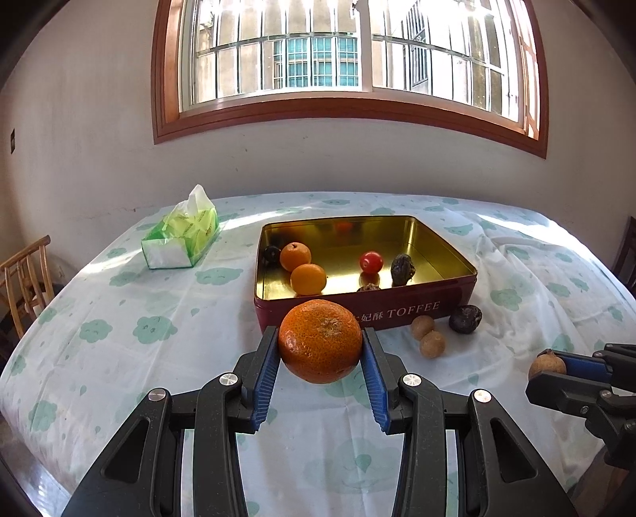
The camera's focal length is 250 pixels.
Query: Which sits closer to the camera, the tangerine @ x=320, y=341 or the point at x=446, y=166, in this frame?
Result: Looks like the tangerine @ x=320, y=341.
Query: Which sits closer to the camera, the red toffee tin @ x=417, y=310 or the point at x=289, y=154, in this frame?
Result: Looks like the red toffee tin @ x=417, y=310.
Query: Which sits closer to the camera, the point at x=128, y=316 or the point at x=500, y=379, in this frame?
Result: Looks like the point at x=500, y=379.
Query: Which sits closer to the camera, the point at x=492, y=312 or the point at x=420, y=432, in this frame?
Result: Looks like the point at x=420, y=432.
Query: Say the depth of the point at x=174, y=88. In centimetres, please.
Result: That's 60 cm.
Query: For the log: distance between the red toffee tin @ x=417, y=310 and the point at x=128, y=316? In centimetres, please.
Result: 35 cm
